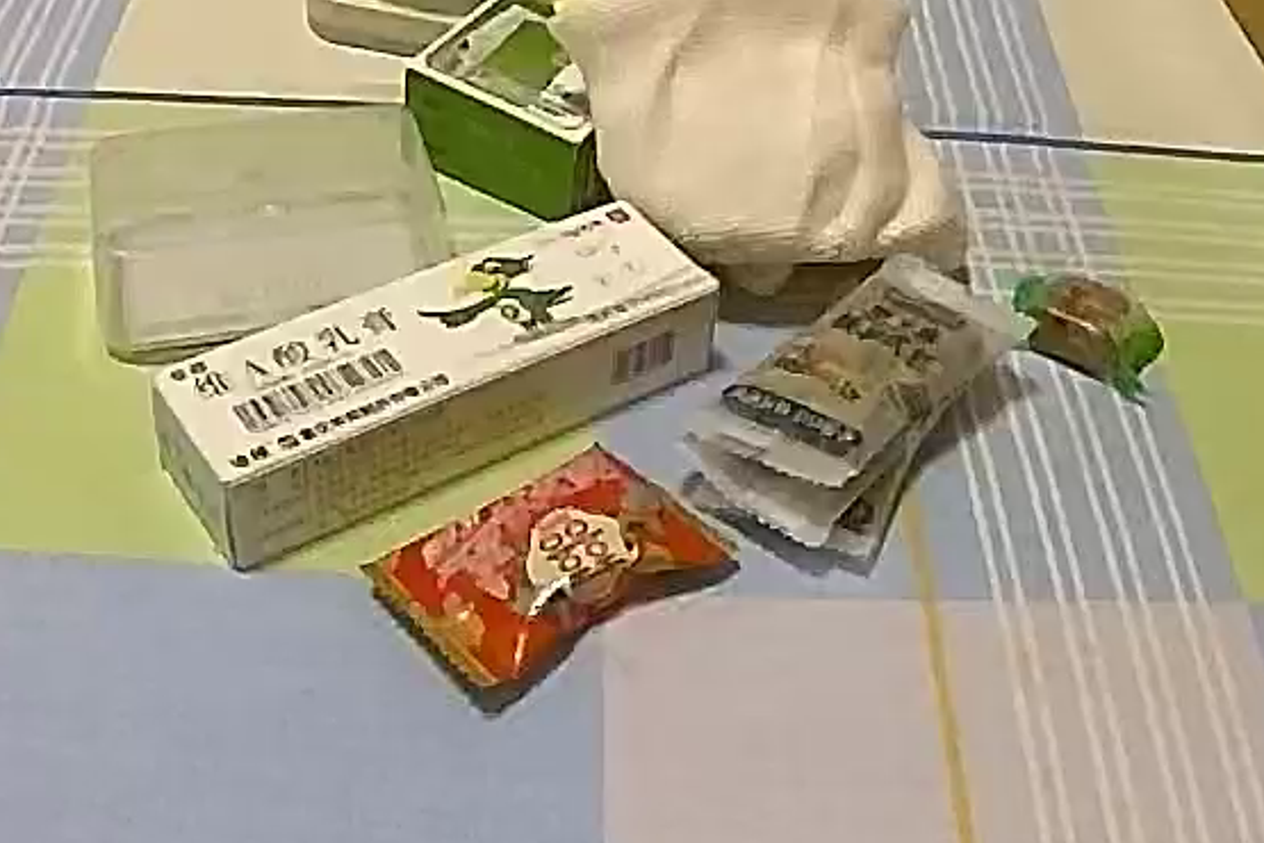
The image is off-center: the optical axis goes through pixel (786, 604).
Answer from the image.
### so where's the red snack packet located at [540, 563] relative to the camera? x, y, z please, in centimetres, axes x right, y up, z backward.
[-3.8, -1.4, -33.9]

